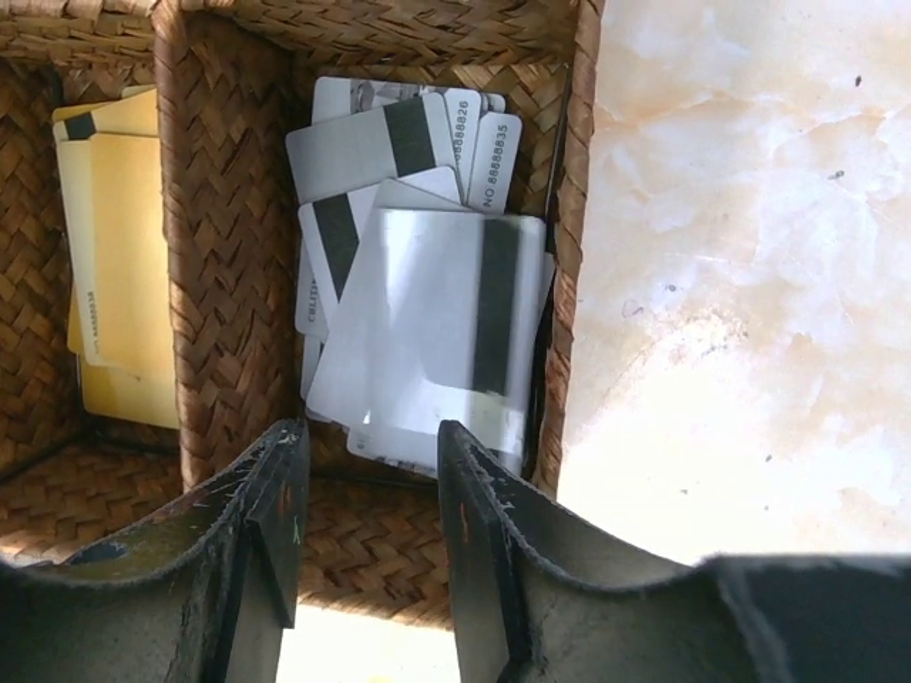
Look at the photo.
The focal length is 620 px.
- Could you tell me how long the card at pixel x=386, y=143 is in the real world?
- around 53 mm
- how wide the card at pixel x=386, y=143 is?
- around 22 mm
